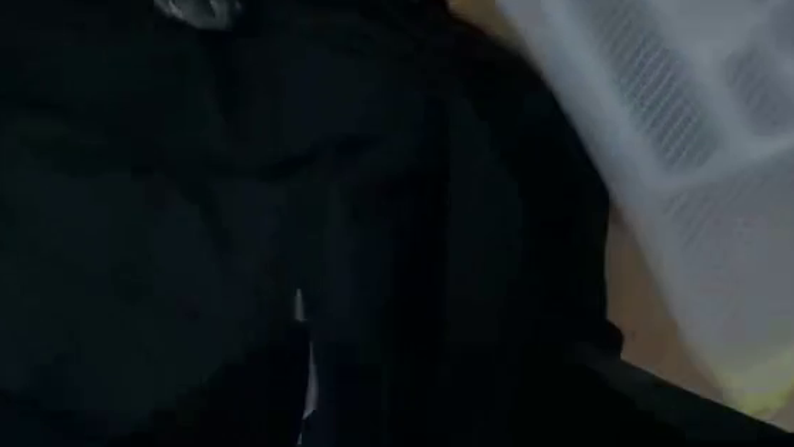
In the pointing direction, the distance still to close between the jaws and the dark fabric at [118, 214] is 14.1 cm.
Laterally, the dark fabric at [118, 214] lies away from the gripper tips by 14.0 cm to the left.
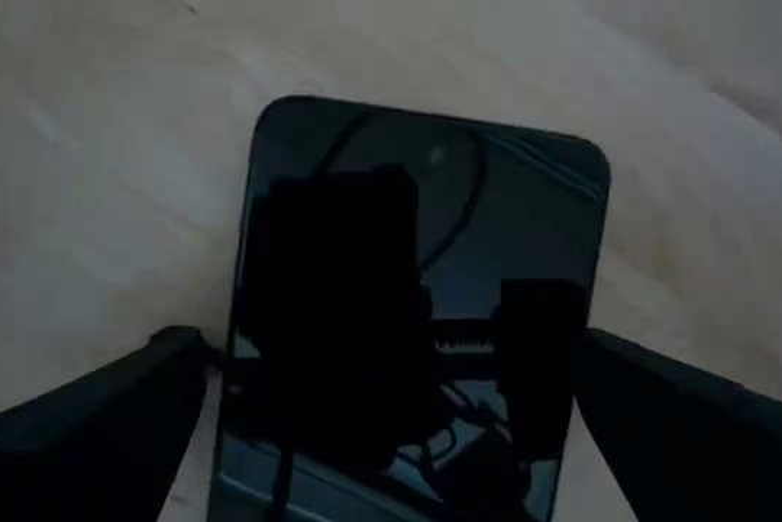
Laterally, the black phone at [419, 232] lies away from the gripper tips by 0.6 cm to the right.
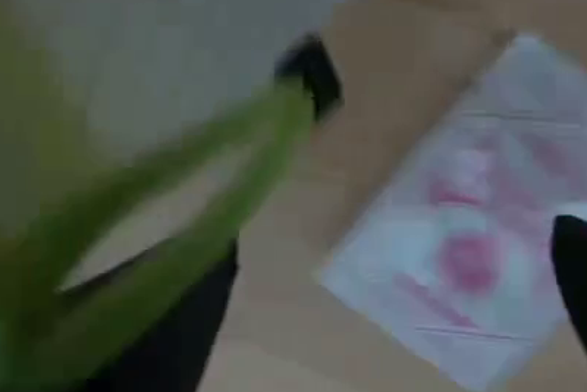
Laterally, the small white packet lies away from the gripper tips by 4.3 cm to the right.
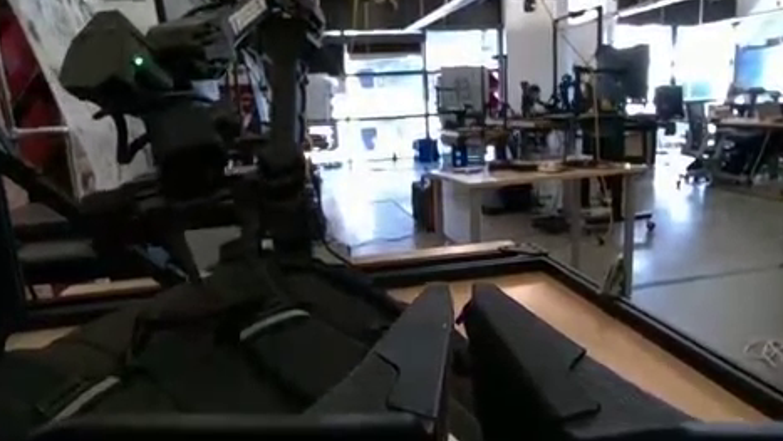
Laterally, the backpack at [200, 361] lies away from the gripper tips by 15.7 cm to the left.
